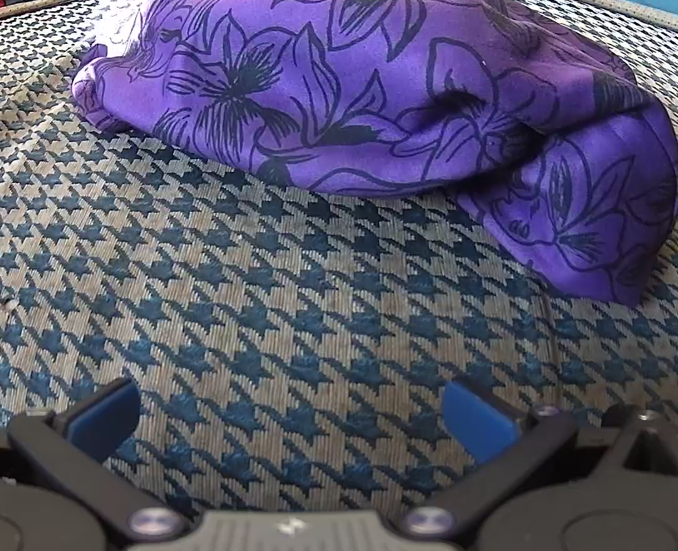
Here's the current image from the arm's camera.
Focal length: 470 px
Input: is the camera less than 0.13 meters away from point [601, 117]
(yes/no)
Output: No
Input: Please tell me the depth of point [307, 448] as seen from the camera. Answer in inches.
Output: The depth is 6.9 inches.
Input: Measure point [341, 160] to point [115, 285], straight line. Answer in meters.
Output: It comes to 0.124 meters.
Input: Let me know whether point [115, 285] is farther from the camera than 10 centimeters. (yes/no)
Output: Yes
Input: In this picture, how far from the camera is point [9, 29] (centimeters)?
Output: The camera is 38.7 centimeters from point [9, 29].
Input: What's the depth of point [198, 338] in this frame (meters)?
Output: Its depth is about 0.195 meters.
